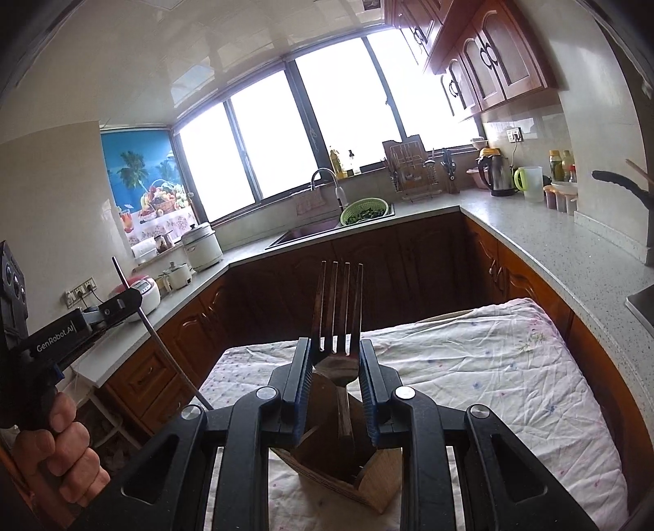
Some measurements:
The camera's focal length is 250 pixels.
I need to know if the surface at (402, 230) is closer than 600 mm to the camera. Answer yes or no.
No.
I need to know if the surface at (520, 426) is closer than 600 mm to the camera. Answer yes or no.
Yes.
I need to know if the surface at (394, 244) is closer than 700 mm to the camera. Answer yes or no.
No.
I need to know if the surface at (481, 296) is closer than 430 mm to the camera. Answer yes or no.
No.
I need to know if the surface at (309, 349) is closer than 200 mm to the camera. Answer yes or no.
Yes.
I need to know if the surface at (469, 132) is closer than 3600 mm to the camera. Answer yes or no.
Yes.
